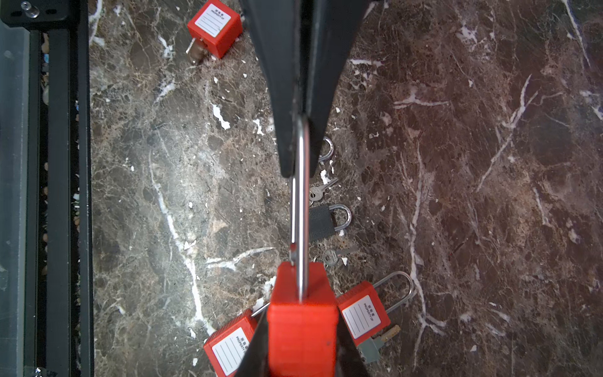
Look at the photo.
Query: Does shifting the gripper leftward increase its distance from the key near (369, 348)?
Result: yes
Query: Which direction, right or left, takes the gripper closer to the red padlock near (359, 303)?
Result: right
